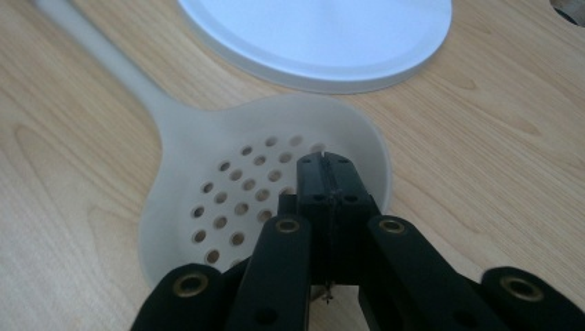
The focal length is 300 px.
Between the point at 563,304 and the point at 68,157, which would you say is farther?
the point at 68,157

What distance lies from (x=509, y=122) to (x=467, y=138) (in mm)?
40

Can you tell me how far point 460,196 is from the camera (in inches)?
6.68

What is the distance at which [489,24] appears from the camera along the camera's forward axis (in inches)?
9.51

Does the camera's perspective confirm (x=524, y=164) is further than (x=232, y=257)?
Yes

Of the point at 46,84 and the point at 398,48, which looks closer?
the point at 46,84

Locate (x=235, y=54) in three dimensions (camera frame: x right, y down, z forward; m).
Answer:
(-0.033, -0.065, 0.176)

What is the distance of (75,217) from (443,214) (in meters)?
0.183

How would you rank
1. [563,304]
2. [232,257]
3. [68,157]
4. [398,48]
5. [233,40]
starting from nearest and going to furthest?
[563,304] < [232,257] < [68,157] < [233,40] < [398,48]

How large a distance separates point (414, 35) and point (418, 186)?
0.110 meters

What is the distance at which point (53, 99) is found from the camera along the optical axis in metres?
0.156

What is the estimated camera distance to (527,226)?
16.8 cm

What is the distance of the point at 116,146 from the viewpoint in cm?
15.1

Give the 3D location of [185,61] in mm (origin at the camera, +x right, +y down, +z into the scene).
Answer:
(-64, -62, 180)

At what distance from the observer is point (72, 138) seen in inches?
5.87

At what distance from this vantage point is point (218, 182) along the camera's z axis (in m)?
0.141

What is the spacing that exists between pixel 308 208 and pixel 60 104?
6.00 inches

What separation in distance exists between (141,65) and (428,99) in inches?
7.06

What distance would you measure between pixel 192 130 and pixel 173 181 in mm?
33

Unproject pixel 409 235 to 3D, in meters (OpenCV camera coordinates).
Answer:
(0.027, 0.016, 0.069)

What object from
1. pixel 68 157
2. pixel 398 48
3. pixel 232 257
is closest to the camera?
pixel 232 257

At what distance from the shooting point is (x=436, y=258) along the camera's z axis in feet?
0.200

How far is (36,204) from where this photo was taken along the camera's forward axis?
0.439ft
